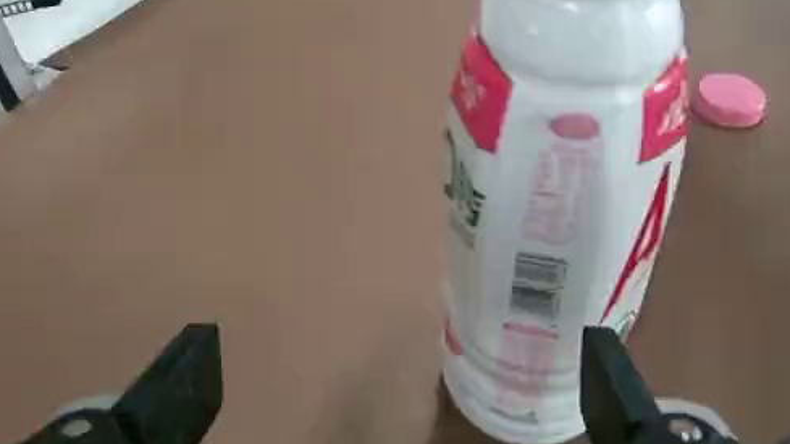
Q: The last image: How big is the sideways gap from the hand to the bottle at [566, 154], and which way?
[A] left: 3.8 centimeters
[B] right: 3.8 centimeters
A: B
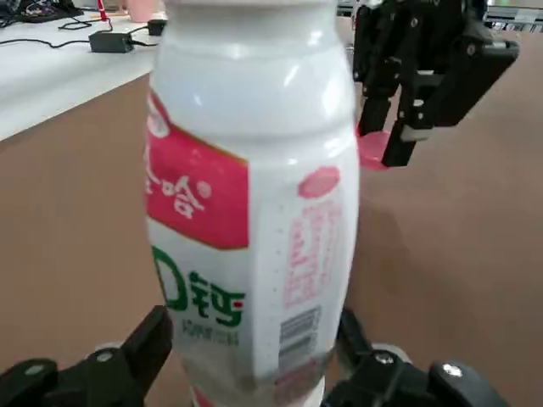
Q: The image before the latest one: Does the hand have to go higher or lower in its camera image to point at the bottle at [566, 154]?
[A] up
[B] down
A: A
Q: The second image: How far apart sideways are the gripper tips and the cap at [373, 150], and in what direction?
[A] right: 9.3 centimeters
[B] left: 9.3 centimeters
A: A
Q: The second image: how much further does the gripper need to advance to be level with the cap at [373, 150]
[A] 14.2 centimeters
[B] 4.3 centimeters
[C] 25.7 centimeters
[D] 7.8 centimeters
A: A
